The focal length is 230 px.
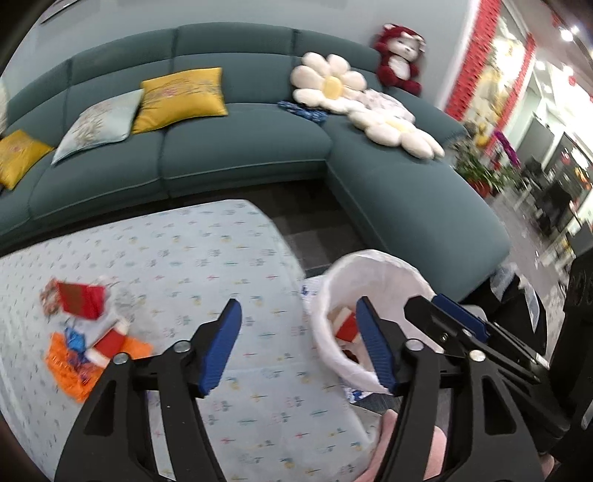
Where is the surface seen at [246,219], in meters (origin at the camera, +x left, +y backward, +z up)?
(0.104, -0.454, 0.044)

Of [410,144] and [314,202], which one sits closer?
[410,144]

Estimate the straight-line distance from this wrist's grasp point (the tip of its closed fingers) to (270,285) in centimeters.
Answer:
24.4

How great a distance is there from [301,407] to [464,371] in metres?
0.261

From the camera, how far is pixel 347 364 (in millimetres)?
264

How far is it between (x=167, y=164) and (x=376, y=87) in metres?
1.477

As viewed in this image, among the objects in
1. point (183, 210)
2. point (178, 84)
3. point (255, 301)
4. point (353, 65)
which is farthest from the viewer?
point (353, 65)

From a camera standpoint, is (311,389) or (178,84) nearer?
(311,389)

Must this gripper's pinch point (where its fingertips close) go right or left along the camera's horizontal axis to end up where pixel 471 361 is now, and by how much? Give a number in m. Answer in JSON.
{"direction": "right", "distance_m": 0.072}

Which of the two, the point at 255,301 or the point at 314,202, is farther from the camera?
the point at 314,202

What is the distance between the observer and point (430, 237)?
1.944 ft

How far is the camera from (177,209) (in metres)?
0.440

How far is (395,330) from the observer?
0.088m

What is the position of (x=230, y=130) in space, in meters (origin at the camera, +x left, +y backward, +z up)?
(0.260, -0.784, 0.427)

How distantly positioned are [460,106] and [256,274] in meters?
2.060

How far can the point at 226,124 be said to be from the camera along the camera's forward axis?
80.0 cm

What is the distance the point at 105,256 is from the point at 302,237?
0.832 meters

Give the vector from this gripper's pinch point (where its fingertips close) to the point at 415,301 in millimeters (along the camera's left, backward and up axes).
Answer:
(-77, -1, -5)

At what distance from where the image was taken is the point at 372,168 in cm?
78.0

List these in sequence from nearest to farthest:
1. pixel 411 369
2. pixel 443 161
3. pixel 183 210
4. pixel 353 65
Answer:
1. pixel 411 369
2. pixel 183 210
3. pixel 443 161
4. pixel 353 65

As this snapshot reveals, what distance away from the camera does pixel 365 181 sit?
766 millimetres

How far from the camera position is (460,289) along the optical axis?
0.549m

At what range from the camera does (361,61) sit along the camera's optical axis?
121.1 centimetres

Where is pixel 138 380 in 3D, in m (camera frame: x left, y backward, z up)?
(0.061, -0.059, -0.053)

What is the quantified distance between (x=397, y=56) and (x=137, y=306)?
2.044m

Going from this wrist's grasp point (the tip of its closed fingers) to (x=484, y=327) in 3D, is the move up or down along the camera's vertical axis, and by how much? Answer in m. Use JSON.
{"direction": "down", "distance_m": 0.030}

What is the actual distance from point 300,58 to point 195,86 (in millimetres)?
728
